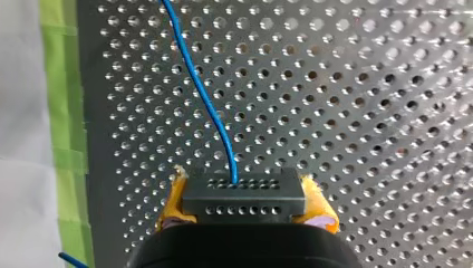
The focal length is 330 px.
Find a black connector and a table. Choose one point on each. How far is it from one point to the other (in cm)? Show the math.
Black connector: at (243, 189), depth: about 11.7 cm
Table: at (362, 112), depth: about 28.1 cm
Offset in the image plane: about 11.0 cm
Depth offset = 28.1 - 11.7 = 16.4 cm
Total distance = sqrt(offset in the image plane^2 + depth offset^2) = sqrt(11.0^2 + 16.4^2) = 19.7 cm
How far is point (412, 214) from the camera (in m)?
0.303
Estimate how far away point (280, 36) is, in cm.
27.9
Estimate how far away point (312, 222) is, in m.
0.114
